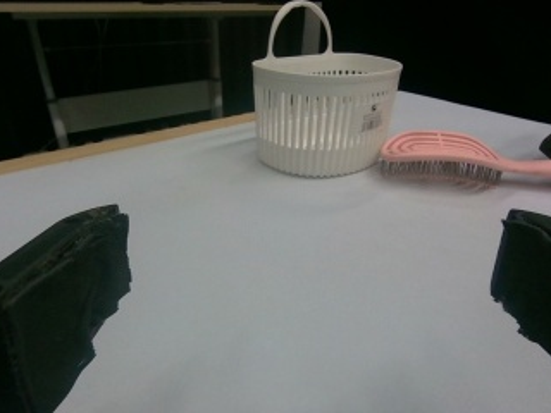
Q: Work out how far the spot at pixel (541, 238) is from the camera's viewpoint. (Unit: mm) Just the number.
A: 76
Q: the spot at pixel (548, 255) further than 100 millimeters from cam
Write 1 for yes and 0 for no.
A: 0
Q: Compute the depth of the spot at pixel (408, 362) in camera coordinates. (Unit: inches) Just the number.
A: 7.5
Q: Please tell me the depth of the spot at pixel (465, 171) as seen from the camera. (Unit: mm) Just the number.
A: 381
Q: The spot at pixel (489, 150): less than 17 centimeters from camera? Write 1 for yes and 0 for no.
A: 0
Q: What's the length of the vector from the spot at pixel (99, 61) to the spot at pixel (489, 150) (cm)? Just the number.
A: 185.3
